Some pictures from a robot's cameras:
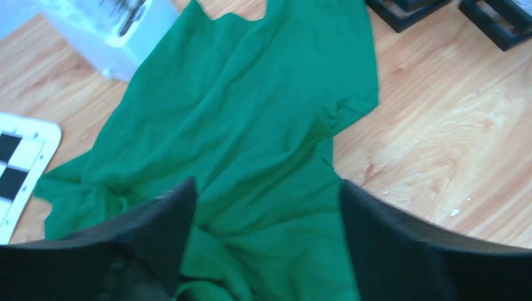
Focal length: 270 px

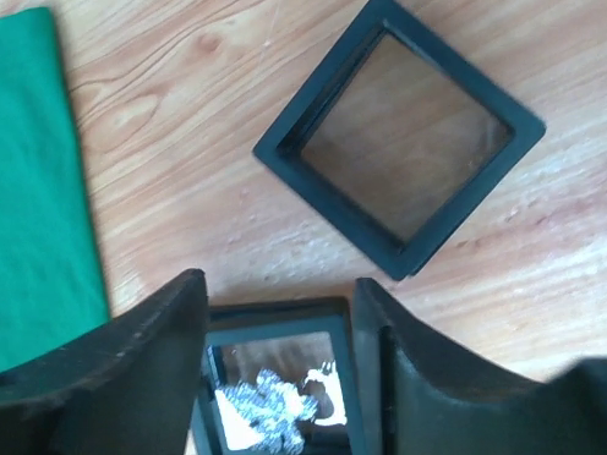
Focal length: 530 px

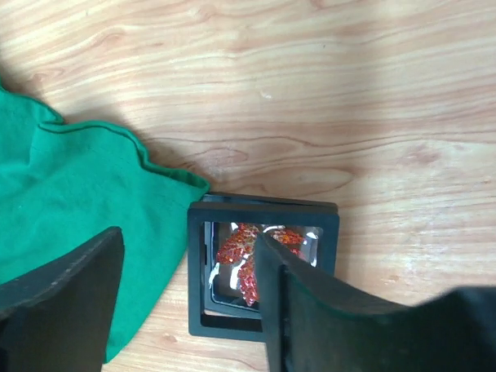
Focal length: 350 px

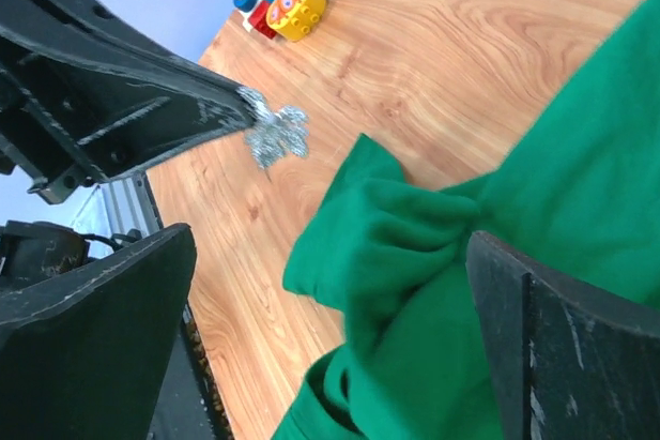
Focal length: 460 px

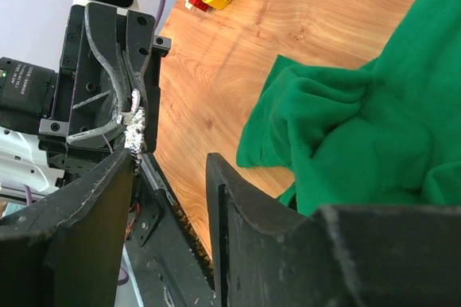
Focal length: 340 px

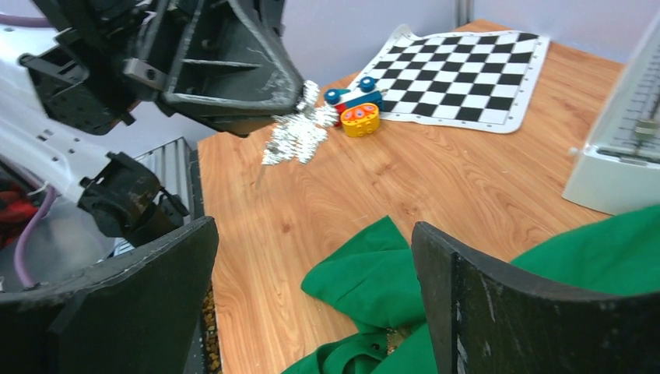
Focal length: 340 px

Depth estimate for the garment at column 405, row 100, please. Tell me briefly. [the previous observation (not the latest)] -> Approximately 26.1 centimetres.
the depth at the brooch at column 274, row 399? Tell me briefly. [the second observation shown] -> 21.4 centimetres from the camera.
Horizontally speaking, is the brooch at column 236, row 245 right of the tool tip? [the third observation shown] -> yes
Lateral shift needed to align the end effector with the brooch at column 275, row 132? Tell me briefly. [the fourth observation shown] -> 2.5 centimetres to the left.
